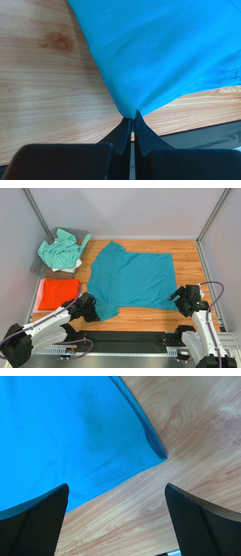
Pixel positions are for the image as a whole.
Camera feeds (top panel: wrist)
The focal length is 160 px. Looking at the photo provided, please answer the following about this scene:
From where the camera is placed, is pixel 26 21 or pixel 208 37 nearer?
pixel 26 21

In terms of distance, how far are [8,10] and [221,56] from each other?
0.526 ft

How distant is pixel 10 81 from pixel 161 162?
0.105 meters

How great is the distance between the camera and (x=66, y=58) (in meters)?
0.105

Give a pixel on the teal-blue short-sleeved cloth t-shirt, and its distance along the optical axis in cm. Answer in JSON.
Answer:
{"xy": [167, 48], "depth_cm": 12.0}

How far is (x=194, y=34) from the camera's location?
0.122 m

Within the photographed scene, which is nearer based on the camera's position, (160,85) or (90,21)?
(90,21)

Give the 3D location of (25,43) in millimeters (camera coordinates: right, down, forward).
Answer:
(-51, -25, 92)

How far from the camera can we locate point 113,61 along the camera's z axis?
0.363 ft

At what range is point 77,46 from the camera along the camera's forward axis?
4.03 inches

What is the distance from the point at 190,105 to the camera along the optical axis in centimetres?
19.4

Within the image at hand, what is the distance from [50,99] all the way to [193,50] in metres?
0.117

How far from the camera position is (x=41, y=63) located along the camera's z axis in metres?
0.102

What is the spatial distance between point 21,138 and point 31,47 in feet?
0.259

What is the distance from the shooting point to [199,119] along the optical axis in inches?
8.91

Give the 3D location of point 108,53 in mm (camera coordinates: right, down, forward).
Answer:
(-7, -24, 108)

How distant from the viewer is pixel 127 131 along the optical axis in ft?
0.300

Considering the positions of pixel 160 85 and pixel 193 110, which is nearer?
pixel 160 85
